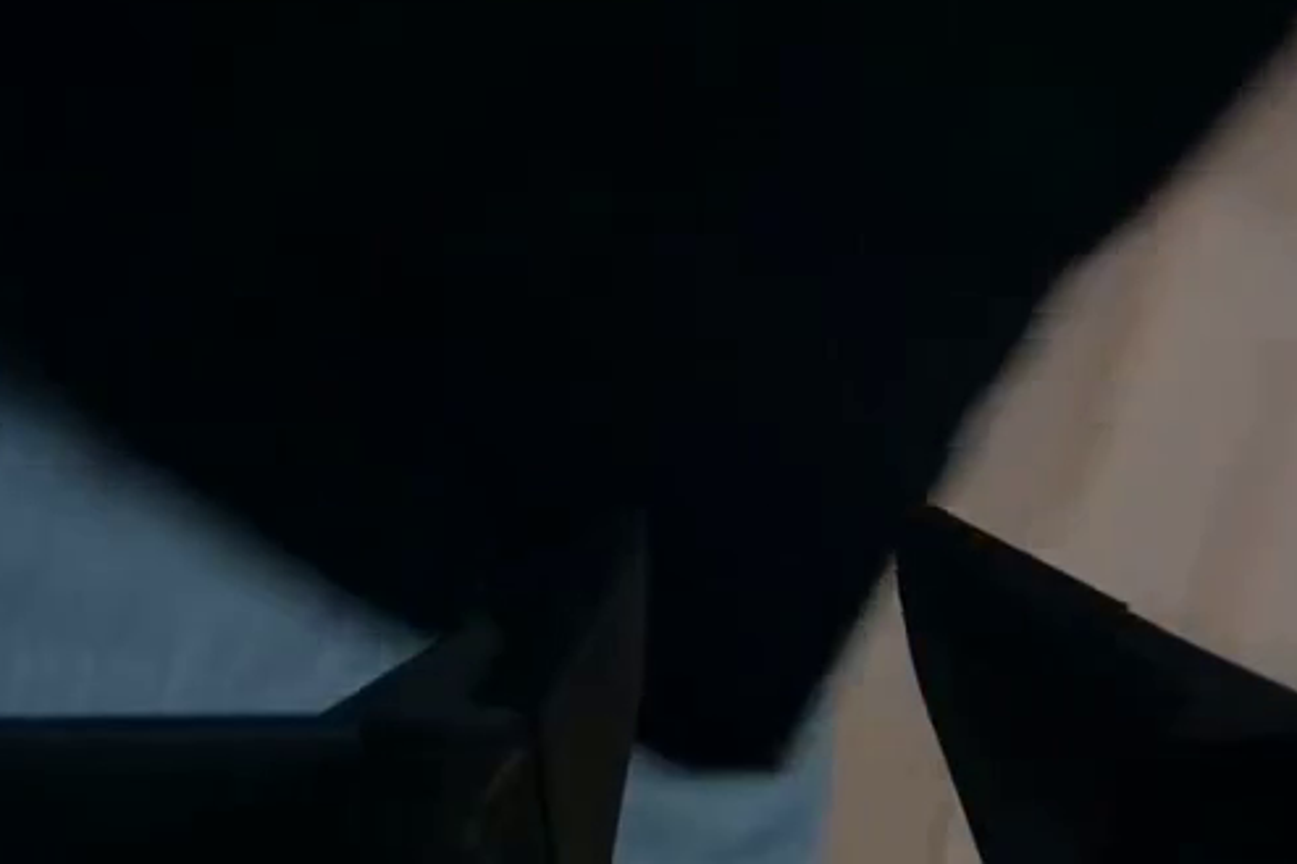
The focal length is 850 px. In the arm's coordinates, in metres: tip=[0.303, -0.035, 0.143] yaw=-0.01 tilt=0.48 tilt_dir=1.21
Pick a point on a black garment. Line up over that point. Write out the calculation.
Black garment: at (505, 229)
Where the gripper would land: (667, 515)
Gap right in the picture ≈ -0.042 m
Gap up in the picture ≈ 0.075 m
Picture right, in the arm's axes = (cos(yaw), sin(yaw)) = (cos(-0.01), sin(-0.01)) = (1.000, -0.010)
Picture up, in the arm's axes = (-sin(yaw), cos(yaw)) = (0.010, 1.000)
Move = gap right × picture right + gap up × picture up = -0.042 × (1.000, -0.010) + 0.075 × (0.010, 1.000) = (-0.041, 0.075) m
New position = tip + move = (0.303, -0.035) + (-0.041, 0.075) = (0.262, 0.040) m
Distance to move = √((-0.041)² + 0.075²) = 0.085 m
Lined up before the move (within 0.02 m)? 0.085 ≥ 0.02, so no
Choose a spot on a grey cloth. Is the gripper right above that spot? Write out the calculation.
Grey cloth: at (61, 597)
Where the gripper would land: (667, 515)
Gap right in the picture ≈ -0.142 m
Gap up in the picture ≈ -0.018 m
Picture right, in the arm's axes = (cos(yaw), sin(yaw)) = (cos(-0.01), sin(-0.01)) = (1.000, -0.010)
Picture up, in the arm's axes = (-sin(yaw), cos(yaw)) = (0.010, 1.000)
Move = gap right × picture right + gap up × picture up = -0.142 × (1.000, -0.010) + (-0.018) × (0.010, 1.000) = (-0.142, -0.017) m
New position = tip + move = (0.303, -0.035) + (-0.142, -0.017) = (0.161, -0.052) m
Distance to move = √((-0.142)² + (-0.017)²) = 0.143 m
Lined up (within 0.02 m)? 0.143 ≥ 0.02, so no
